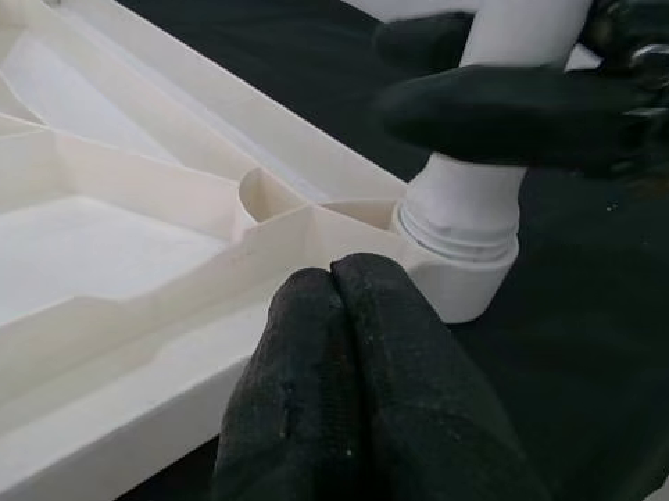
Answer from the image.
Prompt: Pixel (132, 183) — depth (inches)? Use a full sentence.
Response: Pixel (132, 183) sits 9.0in from the camera.

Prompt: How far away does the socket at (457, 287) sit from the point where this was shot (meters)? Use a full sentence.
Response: Relative to the camera, the socket at (457, 287) sits at a depth of 0.212m.

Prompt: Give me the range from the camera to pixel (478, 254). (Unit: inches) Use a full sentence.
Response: From where the picture was taken, pixel (478, 254) is about 8.0in away.

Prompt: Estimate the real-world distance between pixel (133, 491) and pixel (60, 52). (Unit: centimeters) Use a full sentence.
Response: The estimated distance from pixel (60, 52) to pixel (133, 491) is 30.0cm.

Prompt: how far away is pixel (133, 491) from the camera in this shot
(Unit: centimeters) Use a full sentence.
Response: The camera sees pixel (133, 491) at a depth of 15.1cm.

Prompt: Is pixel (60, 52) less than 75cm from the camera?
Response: Yes

